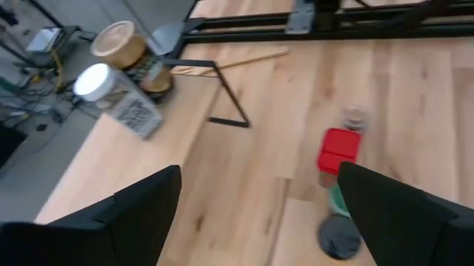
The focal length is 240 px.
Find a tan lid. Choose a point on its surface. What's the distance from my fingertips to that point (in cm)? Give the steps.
Where the fingertips would meet: at (261, 177), depth ≈ 11.0 cm
Tan lid: at (114, 37), depth ≈ 28.5 cm
Forward = object depth − fingertip depth = 28.5 − 11.0 = 17.5 cm
Right of the fingertips ≈ -15.9 cm
Down from the fingertips ≈ -13.7 cm
Total distance = √(forward² + right² + down²) = √(17.5² + (-15.9)² + (-13.7)²) = 27.3 cm
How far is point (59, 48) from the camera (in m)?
2.406
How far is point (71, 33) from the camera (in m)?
2.499
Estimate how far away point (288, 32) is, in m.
0.535
